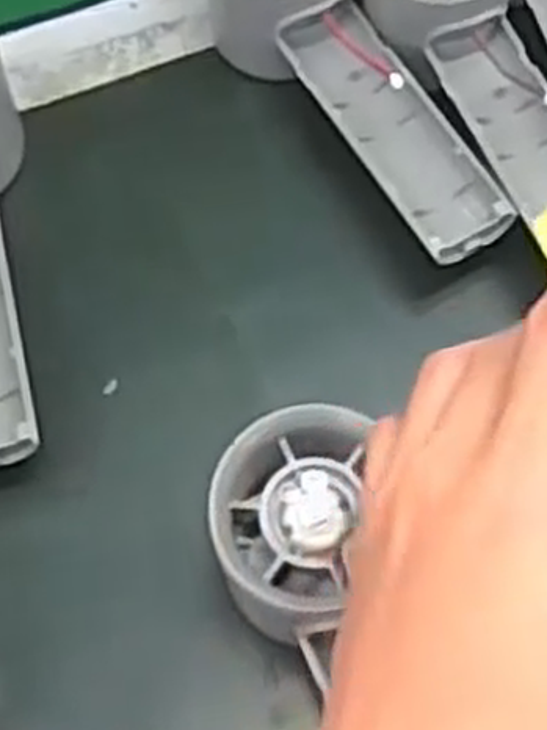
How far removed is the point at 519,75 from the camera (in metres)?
0.420

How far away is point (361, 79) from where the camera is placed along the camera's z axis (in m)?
0.433

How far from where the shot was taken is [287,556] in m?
0.342

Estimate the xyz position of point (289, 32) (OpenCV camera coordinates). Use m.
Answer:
(0.005, -0.120, 0.428)

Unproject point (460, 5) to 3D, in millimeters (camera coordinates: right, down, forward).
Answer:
(66, -128, 415)

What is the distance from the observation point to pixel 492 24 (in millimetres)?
431

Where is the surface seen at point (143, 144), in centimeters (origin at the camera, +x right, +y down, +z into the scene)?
(-5.0, -8.6, 46.7)

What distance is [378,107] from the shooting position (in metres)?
0.428

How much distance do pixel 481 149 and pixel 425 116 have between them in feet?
0.084

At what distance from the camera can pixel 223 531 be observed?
1.128 ft

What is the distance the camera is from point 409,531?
0.267m

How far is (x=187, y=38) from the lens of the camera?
47.1cm

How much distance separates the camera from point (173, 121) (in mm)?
468

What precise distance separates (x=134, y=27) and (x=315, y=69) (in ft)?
0.285
